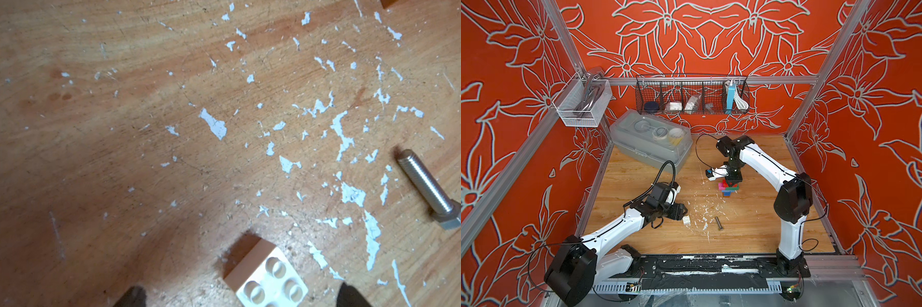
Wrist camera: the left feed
(1) How much further along its pointing direction must the tool tip go to reach the level of the bolt near [430, 188]?
A: 10.8 cm
B: 5.2 cm
Solution: A
(2) how much further forward from the fingertips to the white brick near [269, 292]
A: 3.2 cm
B: 5.9 cm
Solution: A
(3) Right or left: which way to slide the gripper toward the white brick near [269, 292]?
A: left
B: right
Solution: B
